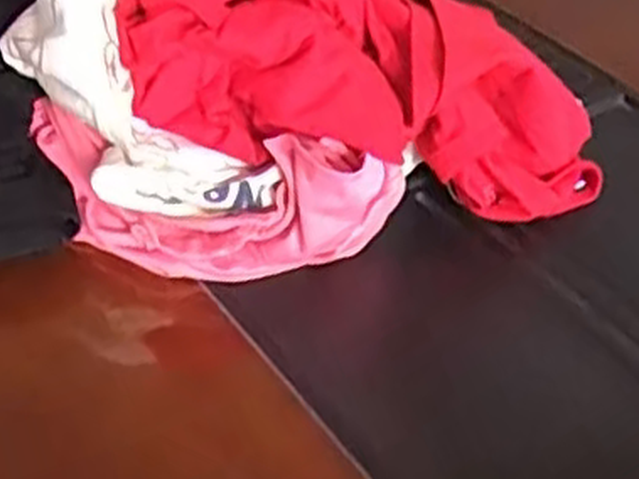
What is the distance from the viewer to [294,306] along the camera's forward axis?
514 mm

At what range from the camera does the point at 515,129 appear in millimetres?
565

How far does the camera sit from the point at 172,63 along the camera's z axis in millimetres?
507

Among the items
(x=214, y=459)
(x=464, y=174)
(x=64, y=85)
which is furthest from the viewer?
(x=464, y=174)

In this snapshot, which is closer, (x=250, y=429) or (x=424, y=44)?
(x=250, y=429)

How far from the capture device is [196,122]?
0.537 m

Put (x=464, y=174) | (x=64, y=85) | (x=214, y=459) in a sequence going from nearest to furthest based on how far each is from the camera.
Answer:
1. (x=214, y=459)
2. (x=64, y=85)
3. (x=464, y=174)

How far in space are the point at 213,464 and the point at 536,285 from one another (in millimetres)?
220

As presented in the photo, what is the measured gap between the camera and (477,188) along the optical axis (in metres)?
0.561

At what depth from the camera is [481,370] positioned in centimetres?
54.9

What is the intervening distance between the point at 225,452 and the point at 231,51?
0.678 ft

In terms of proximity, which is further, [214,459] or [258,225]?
[258,225]

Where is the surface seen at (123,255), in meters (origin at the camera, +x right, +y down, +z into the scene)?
(-0.105, 0.009, 0.527)

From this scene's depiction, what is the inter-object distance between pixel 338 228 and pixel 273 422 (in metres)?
0.114

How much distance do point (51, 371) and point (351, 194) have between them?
22.2 centimetres

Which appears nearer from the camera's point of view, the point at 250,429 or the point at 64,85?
the point at 250,429

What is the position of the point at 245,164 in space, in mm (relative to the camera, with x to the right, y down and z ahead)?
(-40, -41, 526)

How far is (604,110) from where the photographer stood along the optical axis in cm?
69.7

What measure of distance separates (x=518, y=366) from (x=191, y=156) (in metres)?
0.218

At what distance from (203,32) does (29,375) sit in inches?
9.20

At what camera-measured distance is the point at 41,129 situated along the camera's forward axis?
55.7 centimetres

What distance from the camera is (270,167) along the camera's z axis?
522mm

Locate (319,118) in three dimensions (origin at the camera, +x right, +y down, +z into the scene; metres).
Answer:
(0.000, -0.065, 0.523)
